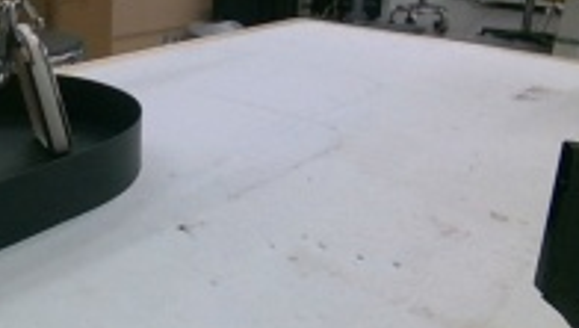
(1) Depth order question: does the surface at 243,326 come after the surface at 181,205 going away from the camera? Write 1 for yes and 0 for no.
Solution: 0
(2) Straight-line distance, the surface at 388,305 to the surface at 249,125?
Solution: 0.197 metres
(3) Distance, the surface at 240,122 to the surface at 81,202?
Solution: 0.158 metres
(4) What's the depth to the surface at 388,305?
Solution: 0.243 metres
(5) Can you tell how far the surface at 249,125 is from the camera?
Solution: 0.415 metres
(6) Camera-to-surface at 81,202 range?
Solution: 0.278 metres
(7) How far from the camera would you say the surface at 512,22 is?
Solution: 4.337 metres
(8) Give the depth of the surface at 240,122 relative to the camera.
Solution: 0.418 metres
